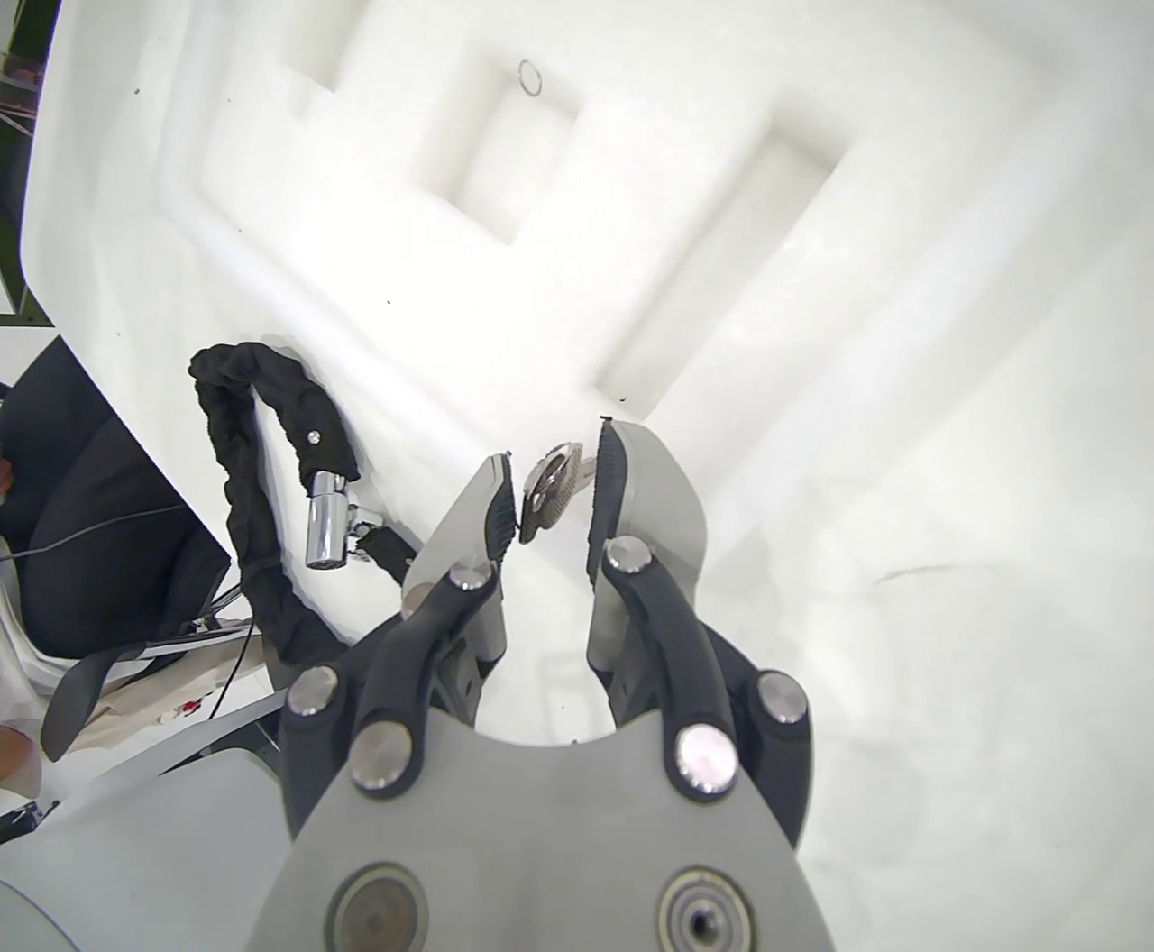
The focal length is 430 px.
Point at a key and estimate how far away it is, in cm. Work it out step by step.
Pixel: (549, 488)
Edges: (528, 475), (566, 506)
Size in pixels = sqrt((566 - 528)^2 + (506 - 475)^2) = 49 px
Actual size ≈ 1.4 cm
Depth = focal length * actual size / size in pixels = 430 * 1.4 / 49 = 12.3 cm
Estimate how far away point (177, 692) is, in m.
0.709
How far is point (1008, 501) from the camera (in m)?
0.132
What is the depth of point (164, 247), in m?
0.266
